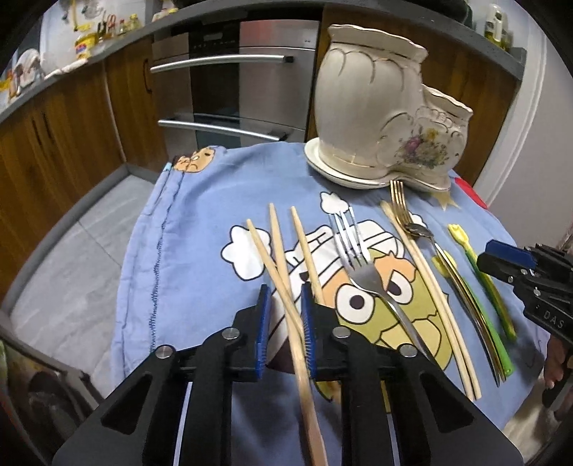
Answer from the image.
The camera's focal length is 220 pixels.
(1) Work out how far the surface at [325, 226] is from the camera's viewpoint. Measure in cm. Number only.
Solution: 17.2
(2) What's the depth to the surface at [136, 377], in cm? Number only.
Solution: 4.9
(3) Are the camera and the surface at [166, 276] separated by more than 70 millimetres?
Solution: Yep.
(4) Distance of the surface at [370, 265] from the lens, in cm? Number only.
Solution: 15.0
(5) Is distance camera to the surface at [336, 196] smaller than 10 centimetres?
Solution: Nope.
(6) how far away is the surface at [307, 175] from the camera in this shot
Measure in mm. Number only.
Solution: 211
